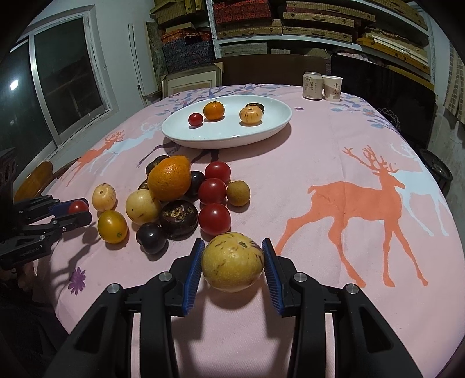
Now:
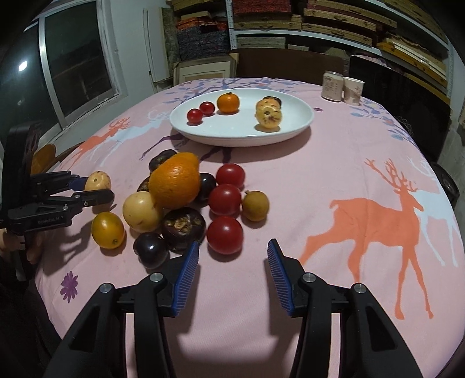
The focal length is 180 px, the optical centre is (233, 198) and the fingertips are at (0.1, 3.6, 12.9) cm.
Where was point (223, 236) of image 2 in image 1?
[213, 219]
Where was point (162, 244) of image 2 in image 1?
[161, 232]
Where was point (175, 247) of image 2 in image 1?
[172, 234]
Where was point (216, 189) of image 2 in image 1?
[204, 182]
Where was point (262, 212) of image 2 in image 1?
[243, 197]
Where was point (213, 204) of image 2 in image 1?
[202, 195]
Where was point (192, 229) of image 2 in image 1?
[186, 217]
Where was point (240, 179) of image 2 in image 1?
[225, 174]
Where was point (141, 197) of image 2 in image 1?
[141, 194]
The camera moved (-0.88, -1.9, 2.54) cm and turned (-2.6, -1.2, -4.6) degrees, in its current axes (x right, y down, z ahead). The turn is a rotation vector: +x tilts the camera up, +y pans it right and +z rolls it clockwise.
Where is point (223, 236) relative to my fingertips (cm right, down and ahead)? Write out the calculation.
Same point in image 1: (213, 219)
Lens distortion: small
With the camera's turn undone = (213, 219) rotated by (2.6, 1.2, 4.6) degrees = (216, 209)
Shift in y = 209 - 236 = -27 px
Pixels from centre = 209 - 198 = 11 px
Depth = (focal length * move down - pixels from centre * move ahead) / shift = (180 * (-1.9) - 11 * 2.54) / (-27) = (-342 - 27.94) / (-27) = -369.94 / (-27) = 13.7 cm
Right of the camera = (x - centre x) * depth / focal length = (223 - 233) * 13.7 / 180 = -0.8 cm
Down from the camera = (y - centre y) * depth / focal length = (236 - 198) * 13.7 / 180 = 2.9 cm
Offset = (right, down, depth) - fingertips = (-0.8, 2.9, 13.7) - (0.1, 3.6, 12.9) = (-0.9, -0.7, 0.8) cm
Between the fingers? maybe
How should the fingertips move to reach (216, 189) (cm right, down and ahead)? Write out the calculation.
Same point in image 1: (204, 182)
Lens distortion: small
With the camera's turn undone = (204, 182) rotated by (2.6, 1.2, 4.6) degrees = (209, 172)
Shift in y = 172 - 189 = -17 px
Pixels from centre = 172 - 198 = -26 px
Depth = (focal length * move down - pixels from centre * move ahead) / shift = (180 * (-1.9) - (-26) * 2.54) / (-17) = (-342 - (-66.04)) / (-17) = -275.96 / (-17) = 16.2 cm
Right of the camera = (x - centre x) * depth / focal length = (216 - 233) * 16.2 / 180 = -1.5 cm
Down from the camera = (y - centre y) * depth / focal length = (189 - 198) * 16.2 / 180 = -0.8 cm
Offset = (right, down, depth) - fingertips = (-1.5, -0.8, 16.2) - (0.1, 3.6, 12.9) = (-1.6, -4.4, 3.3) cm
Between the fingers? no
